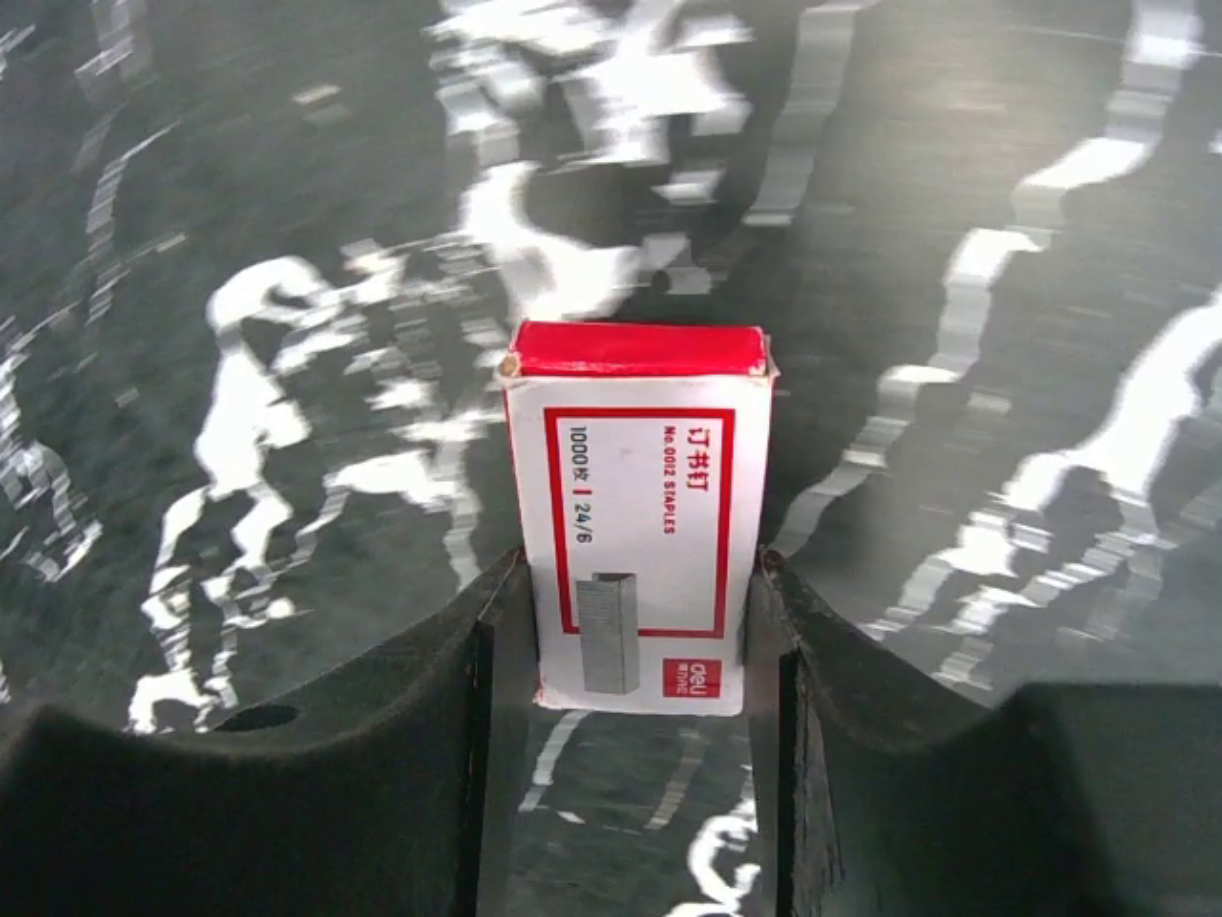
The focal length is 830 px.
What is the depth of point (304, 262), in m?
0.14
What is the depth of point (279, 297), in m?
0.14
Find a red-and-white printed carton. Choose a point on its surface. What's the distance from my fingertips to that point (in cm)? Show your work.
Where the fingertips would meet: pixel (641, 565), depth ≈ 14.9 cm
Red-and-white printed carton: pixel (634, 400), depth ≈ 11.4 cm
Forward = object depth - fingertip depth = 11.4 - 14.9 = -3.5 cm
Right of the fingertips ≈ 0.1 cm
Down from the fingertips ≈ -2.7 cm
Straight-line distance = √(forward² + right² + down²) = √((-3.5)² + 0.1² + (-2.7)²) = 4.4 cm
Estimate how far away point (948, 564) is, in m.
0.15
